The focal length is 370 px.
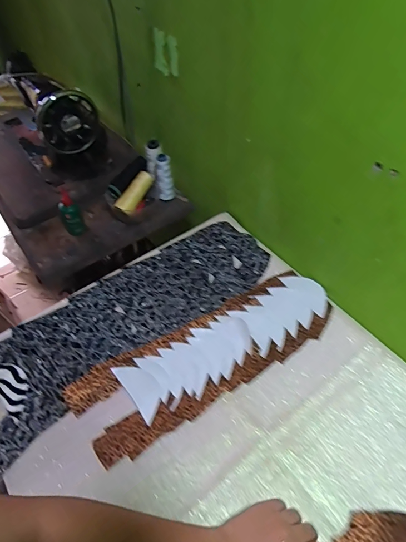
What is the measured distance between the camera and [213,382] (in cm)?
60.2

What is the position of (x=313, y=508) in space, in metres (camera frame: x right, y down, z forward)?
(0.150, 0.323, 0.498)

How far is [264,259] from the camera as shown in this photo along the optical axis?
771 mm

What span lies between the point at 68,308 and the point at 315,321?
0.458m

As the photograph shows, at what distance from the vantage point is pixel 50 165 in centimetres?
95.8

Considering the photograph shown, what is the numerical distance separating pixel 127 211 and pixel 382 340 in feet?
1.957

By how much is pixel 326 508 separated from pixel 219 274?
1.404ft

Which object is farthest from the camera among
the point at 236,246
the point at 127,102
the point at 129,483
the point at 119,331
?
the point at 127,102

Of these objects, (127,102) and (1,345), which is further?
(127,102)

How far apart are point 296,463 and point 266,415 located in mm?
77

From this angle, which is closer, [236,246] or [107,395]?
[107,395]

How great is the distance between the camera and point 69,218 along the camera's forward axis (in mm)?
801

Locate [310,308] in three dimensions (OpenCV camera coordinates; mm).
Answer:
(201, 69, 687)

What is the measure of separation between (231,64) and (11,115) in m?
0.823

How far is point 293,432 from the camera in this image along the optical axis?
56.1 centimetres

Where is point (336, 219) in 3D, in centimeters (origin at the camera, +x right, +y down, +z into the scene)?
(22.1, -8.5, 60.8)

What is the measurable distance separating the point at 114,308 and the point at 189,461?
11.95 inches

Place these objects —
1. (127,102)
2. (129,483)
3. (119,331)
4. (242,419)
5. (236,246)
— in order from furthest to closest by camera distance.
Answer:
1. (127,102)
2. (236,246)
3. (119,331)
4. (242,419)
5. (129,483)

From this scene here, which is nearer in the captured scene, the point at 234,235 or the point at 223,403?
the point at 223,403

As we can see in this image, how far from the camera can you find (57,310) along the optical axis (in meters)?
0.685

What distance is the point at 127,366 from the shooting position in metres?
0.624

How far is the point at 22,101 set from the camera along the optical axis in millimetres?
1167

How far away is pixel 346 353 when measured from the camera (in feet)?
2.120
